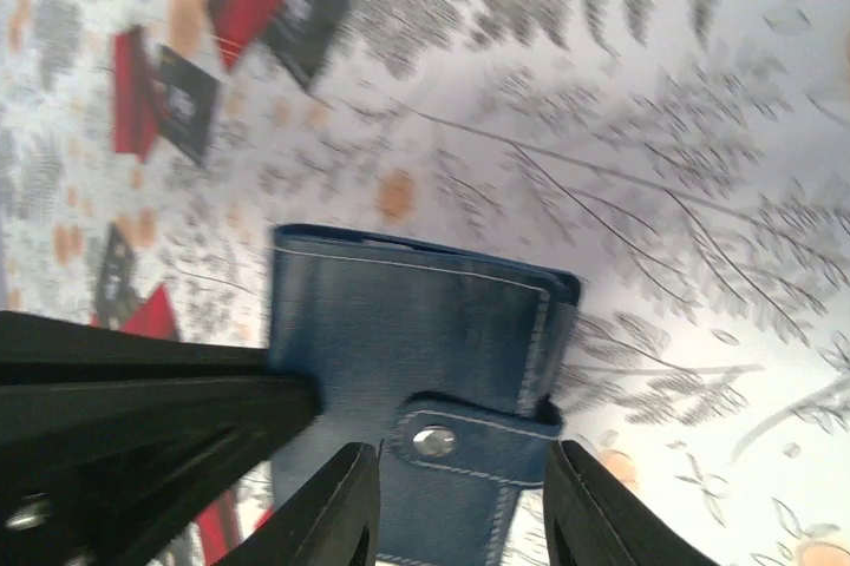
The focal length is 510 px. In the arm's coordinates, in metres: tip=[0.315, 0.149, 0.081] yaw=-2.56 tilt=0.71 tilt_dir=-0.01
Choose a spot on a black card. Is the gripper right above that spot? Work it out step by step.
Black card: pixel (185, 85)
Spot straight below the gripper: (622, 377)
Error right in the picture ≈ -0.275 m
Error up in the picture ≈ 0.146 m
Picture right, in the arm's axes = (cos(yaw), sin(yaw)) = (cos(-2.56), sin(-2.56)) = (-0.836, -0.549)
Picture up, in the arm's axes = (-sin(yaw), cos(yaw)) = (0.549, -0.836)
Move = error right · picture right + error up · picture up = -0.275 · (-0.836, -0.549) + 0.146 · (0.549, -0.836) = (0.310, 0.029) m
New position = tip + move = (0.315, 0.149) + (0.310, 0.029) = (0.625, 0.178) m
Length of the move = √(0.310² + 0.029²) = 0.311 m
Lined up (within 0.02 m)? 0.311 ≥ 0.02, so no
